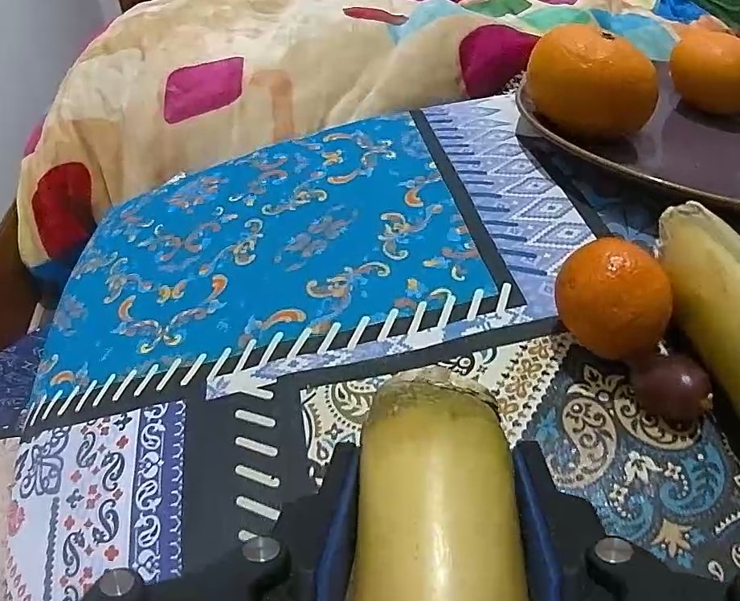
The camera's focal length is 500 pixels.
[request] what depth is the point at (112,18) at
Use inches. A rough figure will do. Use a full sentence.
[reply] The distance from the camera to the point at (112,18) is 82 in.
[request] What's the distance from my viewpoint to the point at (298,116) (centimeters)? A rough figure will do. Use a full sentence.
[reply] In this image, the depth of the point at (298,116) is roughly 44 cm.
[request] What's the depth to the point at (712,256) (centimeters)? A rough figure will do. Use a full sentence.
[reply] The depth of the point at (712,256) is 12 cm.
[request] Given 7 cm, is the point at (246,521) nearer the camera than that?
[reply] Nope.
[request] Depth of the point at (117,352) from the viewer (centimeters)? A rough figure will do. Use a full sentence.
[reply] Looking through the camera, the point at (117,352) is about 18 cm away.
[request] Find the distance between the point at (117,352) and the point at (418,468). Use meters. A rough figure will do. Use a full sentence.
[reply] From the point at (117,352) to the point at (418,468) it is 0.14 m.
